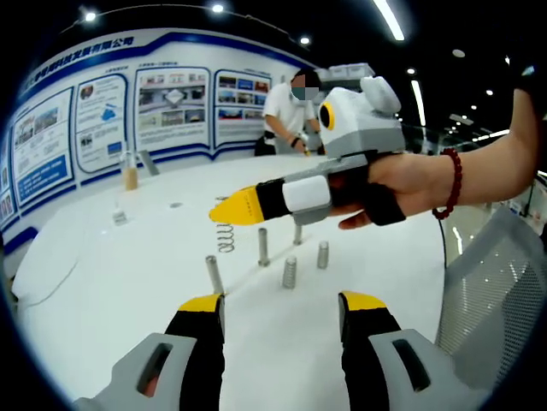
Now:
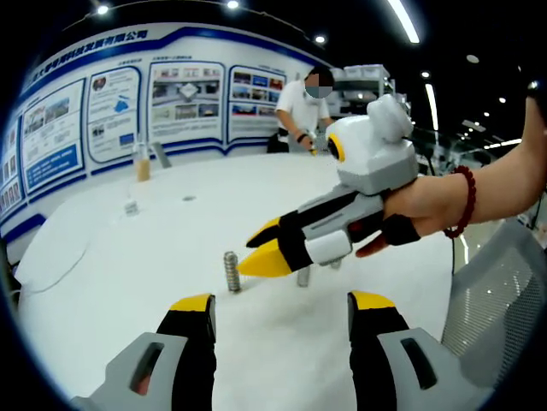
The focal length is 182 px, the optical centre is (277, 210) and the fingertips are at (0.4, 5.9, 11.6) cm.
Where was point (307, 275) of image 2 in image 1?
[293, 276]
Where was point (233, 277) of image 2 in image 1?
[216, 280]
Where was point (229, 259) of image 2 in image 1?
[211, 263]
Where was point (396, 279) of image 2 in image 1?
[386, 276]
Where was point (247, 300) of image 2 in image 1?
[233, 302]
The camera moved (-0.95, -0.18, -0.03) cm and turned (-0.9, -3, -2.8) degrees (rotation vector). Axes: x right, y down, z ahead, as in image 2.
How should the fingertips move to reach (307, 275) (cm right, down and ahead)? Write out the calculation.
Same point in image 1: (293, 276)
Lens distortion: small
With the camera's turn undone = (293, 276) rotated by (0.9, 3, 2.8) degrees = (299, 274)
Disparity in x = 299 - 307 = -8 px, too small to triangulate
Depth ≈ 22.7 cm
Right of the camera ≈ 3.9 cm
Down from the camera ≈ 8.6 cm
Offset = (right, down, depth) - fingertips = (3.9, 8.6, 22.7) - (0.4, 5.9, 11.6) = (3.5, 2.7, 11.1) cm
Would closing now pinch that exact spot? no
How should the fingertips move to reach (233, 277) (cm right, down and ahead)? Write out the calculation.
Same point in image 1: (216, 280)
Lens distortion: small
With the camera's turn undone = (216, 280) rotated by (0.9, 3, 2.8) degrees = (224, 273)
Disparity in x = 224 - 233 = -9 px, too small to triangulate
Depth ≈ 19.3 cm
Right of the camera ≈ -5.0 cm
Down from the camera ≈ 7.7 cm
Offset = (right, down, depth) - fingertips = (-5.0, 7.7, 19.3) - (0.4, 5.9, 11.6) = (-5.4, 1.8, 7.7) cm
Would closing now pinch that exact spot? no
